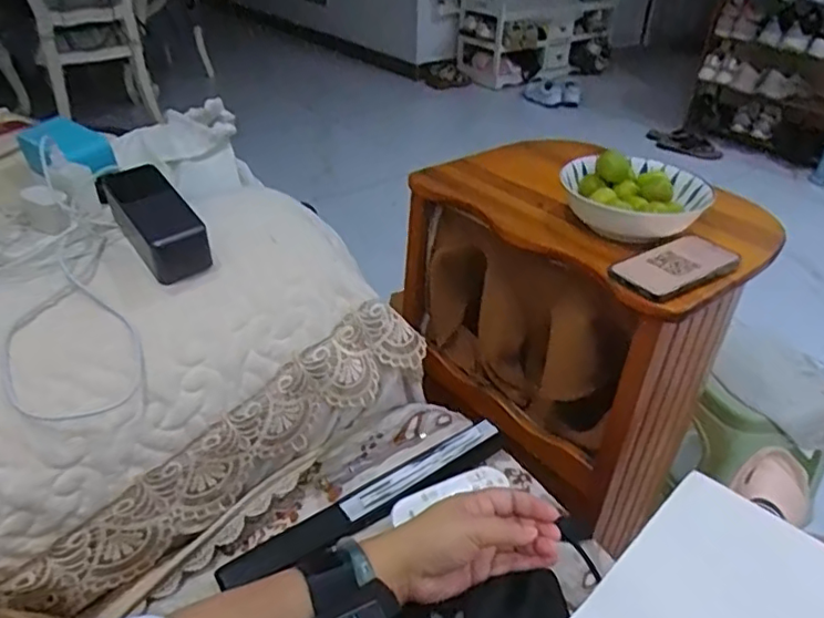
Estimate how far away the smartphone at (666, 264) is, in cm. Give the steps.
Opposite edges: (609, 273), (739, 257)
True size parallel to the image plane ≈ 15.0 cm
Apparent size = √((739 − 609)² + (273 − 257)²) = 131 px
Focal length ≈ 640 px
Depth = focal length × true size / apparent size = 640 × 15.0 / 131 = 73.3 cm
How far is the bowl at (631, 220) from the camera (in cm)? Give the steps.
Opposite edges: (561, 184), (714, 192)
True size parallel to the image plane ≈ 19.6 cm
Apparent size = √((714 − 561)² + (192 − 184)²) = 153 px
Depth = focal length × true size / apparent size = 640 × 19.6 / 153 = 82.0 cm
